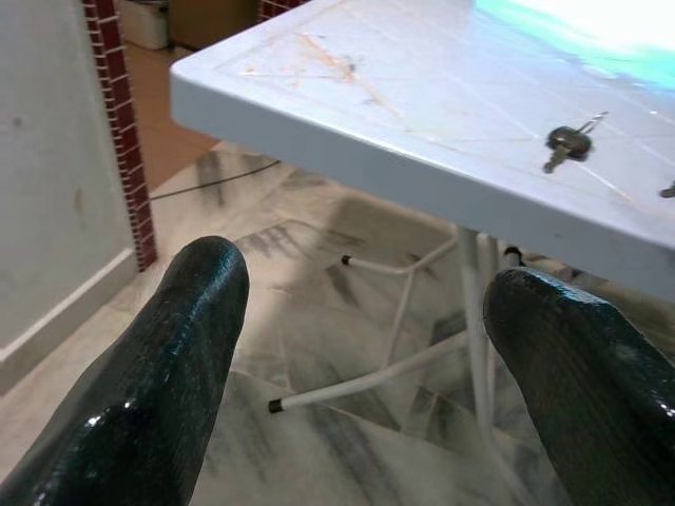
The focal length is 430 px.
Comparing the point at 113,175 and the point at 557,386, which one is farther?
the point at 113,175

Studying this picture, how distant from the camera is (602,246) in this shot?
0.918 ft

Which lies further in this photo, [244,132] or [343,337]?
[343,337]

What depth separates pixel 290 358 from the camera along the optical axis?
95.4cm

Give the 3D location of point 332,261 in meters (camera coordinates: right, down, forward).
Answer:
(-0.027, 0.021, 1.201)

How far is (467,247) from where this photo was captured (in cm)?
55.3

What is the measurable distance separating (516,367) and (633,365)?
1.14 inches

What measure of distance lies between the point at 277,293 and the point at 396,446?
45.5cm

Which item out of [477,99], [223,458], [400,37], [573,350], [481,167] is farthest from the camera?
[223,458]

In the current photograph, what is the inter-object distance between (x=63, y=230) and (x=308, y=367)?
571 millimetres

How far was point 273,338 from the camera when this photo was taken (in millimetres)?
980

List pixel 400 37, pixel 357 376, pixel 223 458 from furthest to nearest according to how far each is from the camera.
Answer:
pixel 357 376, pixel 223 458, pixel 400 37

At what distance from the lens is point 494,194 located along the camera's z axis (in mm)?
285

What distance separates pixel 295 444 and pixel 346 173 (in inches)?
27.17

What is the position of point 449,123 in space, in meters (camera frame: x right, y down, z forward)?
(0.087, -0.105, 0.339)

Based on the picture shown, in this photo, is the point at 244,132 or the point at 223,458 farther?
the point at 223,458

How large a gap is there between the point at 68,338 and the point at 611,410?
1.041 meters

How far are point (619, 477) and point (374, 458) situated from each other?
2.856ft

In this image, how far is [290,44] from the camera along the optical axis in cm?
39.9

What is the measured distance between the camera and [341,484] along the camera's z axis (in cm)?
81.0

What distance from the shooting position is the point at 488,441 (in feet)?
2.645

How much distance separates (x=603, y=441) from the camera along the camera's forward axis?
6.5 centimetres

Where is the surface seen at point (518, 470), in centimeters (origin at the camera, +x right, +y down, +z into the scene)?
(36.4, 44.7, 86.9)
